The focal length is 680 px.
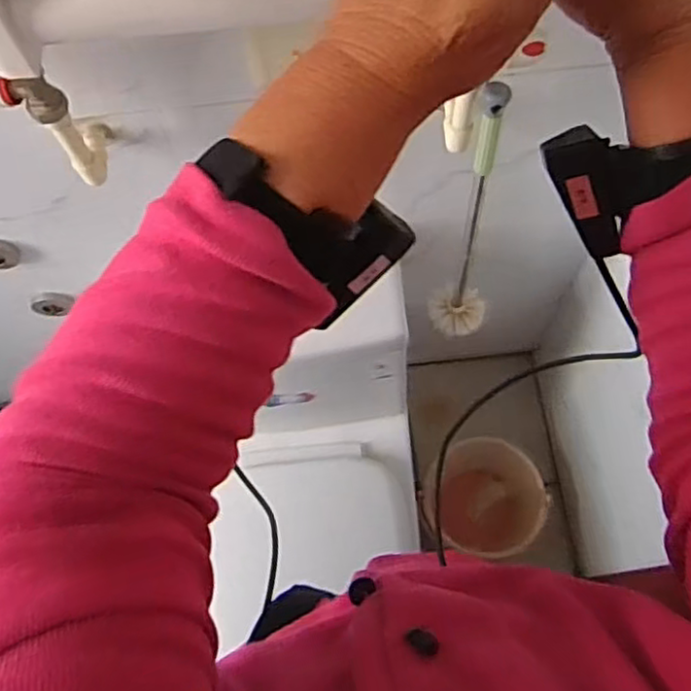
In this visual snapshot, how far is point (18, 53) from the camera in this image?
1.812 ft

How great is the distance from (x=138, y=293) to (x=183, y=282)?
0.067 feet

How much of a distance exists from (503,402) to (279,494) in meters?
0.59

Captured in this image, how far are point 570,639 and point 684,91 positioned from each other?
26.0 centimetres

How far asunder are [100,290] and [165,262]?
3.5cm

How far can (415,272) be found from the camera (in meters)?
1.11

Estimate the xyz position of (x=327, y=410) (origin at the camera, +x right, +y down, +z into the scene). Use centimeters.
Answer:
(-3.3, 11.6, 122.4)

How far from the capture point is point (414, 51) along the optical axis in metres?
0.28

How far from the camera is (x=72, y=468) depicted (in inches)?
10.01

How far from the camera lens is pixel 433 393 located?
4.829 feet

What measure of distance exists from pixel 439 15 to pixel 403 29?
1.5 cm

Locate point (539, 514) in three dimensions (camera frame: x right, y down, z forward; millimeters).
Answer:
(387, 336, 1362)

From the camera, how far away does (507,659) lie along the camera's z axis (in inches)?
11.05

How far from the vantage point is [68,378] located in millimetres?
267

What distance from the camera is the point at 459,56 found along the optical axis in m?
0.28

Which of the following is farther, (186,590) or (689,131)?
(689,131)

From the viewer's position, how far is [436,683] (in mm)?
263

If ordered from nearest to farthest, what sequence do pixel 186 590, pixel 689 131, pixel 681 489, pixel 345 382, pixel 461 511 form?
pixel 186 590
pixel 689 131
pixel 681 489
pixel 345 382
pixel 461 511

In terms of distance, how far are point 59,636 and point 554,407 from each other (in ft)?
4.53

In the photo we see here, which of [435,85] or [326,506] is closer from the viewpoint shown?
[435,85]

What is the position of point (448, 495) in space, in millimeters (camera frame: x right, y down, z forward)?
(221, 319, 1463)

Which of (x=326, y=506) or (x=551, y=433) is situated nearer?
(x=326, y=506)

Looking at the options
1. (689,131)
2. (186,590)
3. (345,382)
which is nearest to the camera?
(186,590)
